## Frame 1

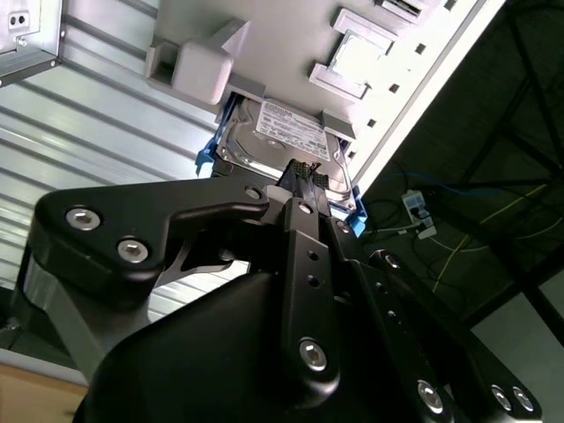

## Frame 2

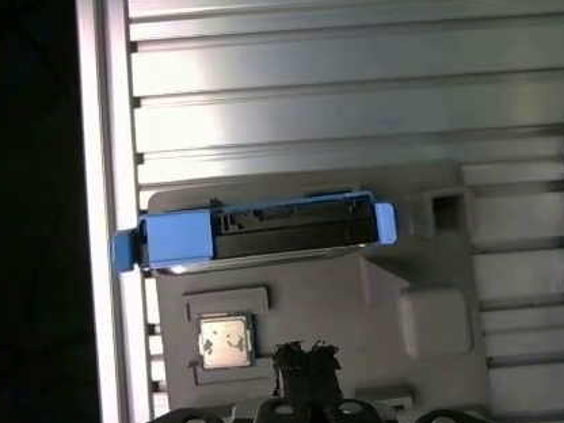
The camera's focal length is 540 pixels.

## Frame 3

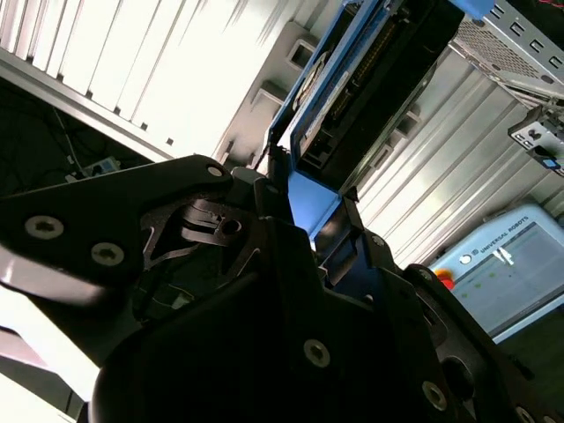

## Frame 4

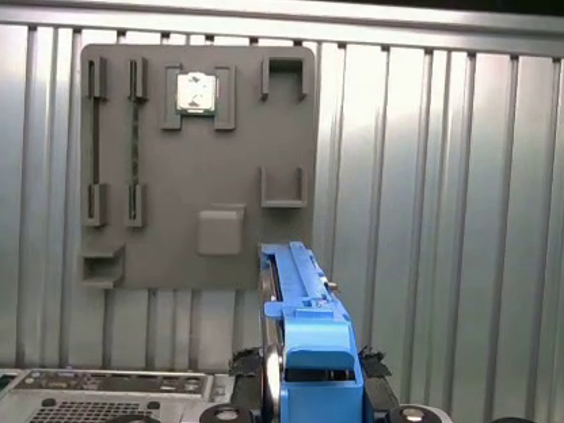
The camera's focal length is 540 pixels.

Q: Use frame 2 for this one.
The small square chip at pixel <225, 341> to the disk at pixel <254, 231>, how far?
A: It comes to 15.7 centimeters.
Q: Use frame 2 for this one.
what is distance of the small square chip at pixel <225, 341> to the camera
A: It's roughly 34.9 centimeters from the lens.
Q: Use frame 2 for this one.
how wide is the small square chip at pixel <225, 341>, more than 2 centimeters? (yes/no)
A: Yes
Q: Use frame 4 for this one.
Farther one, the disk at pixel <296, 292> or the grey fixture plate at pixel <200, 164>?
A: The grey fixture plate, it's more distant.
